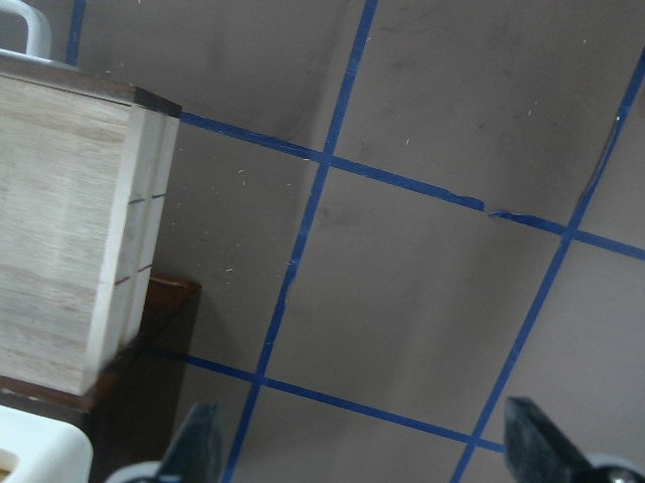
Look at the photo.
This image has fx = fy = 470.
| required lateral move for the white handle seen at x=38, y=32 | Left. |
| TCP to the white handle seen at x=38, y=32 along tool axis | 132 mm. |
